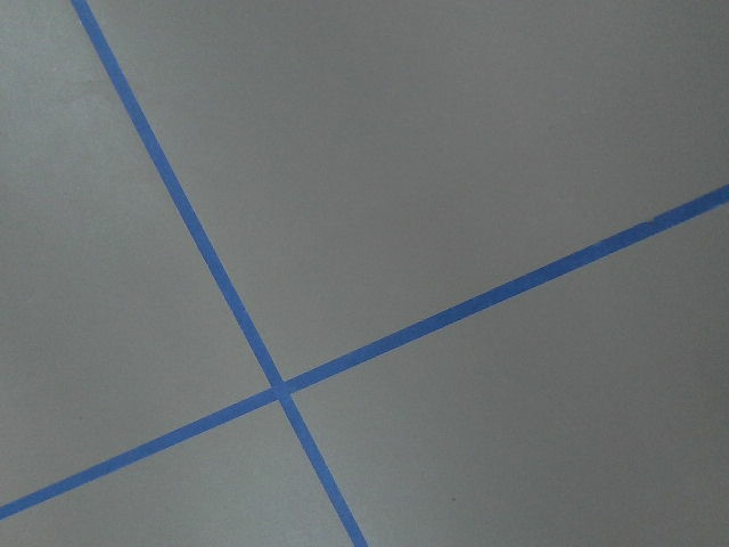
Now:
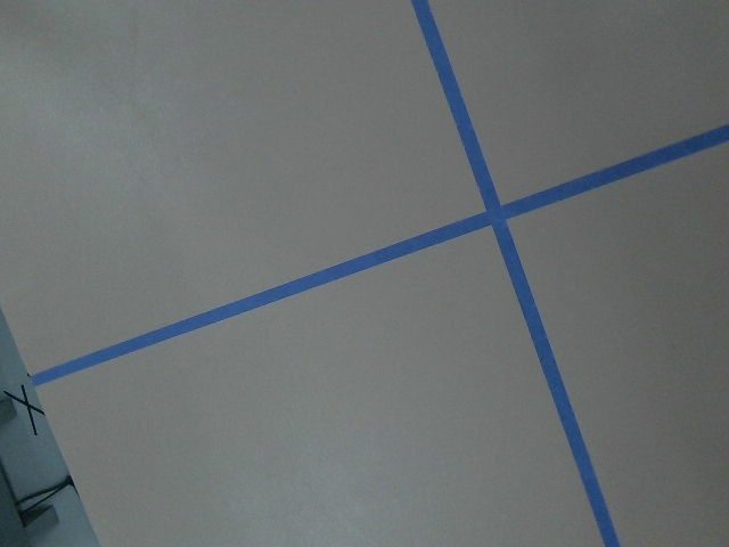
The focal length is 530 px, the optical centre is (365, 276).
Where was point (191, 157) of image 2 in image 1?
[8, 374]
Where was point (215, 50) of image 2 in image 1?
[12, 281]
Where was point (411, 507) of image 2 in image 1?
out of view
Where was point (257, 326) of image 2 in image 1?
[92, 516]
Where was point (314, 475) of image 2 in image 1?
out of view
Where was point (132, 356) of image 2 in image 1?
out of view
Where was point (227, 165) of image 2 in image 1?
[40, 380]
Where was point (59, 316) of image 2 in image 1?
out of view
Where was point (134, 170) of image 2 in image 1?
out of view
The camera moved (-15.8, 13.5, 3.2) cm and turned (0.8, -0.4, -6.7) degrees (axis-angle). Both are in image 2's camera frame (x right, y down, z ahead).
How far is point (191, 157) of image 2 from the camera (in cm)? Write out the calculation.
Same point in image 1: (8, 374)
Lens distortion: small
With the camera's turn undone = (8, 374) rotated by (-0.8, 0.4, 6.7) degrees = (3, 339)
Disparity in x = 3 - 191 = -188 px
Pixels from centre = 3 - 365 = -362 px
Depth = (focal length · move right - pixels from centre · move ahead) / disparity = (530 · (-15.8) - (-362) · 3.2) / (-188) = (-8374 - (-1158.4)) / (-188) = -7215.6 / (-188) = 38.4 cm
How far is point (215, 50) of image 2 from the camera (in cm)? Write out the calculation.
Same point in image 1: (12, 281)
Lens distortion: small
With the camera's turn undone = (12, 281) rotated by (-0.8, 0.4, 6.7) degrees = (19, 248)
Disparity in y = 248 - 50 = 198 px
Pixels from centre = 248 - 276 = -28 px
Depth = (focal length · move down - pixels from centre · move ahead) / disparity = (530 · 13.5 - (-28) · 3.2) / 198 = (7155 - (-89.6)) / 198 = 7244.6 / 198 = 36.6 cm
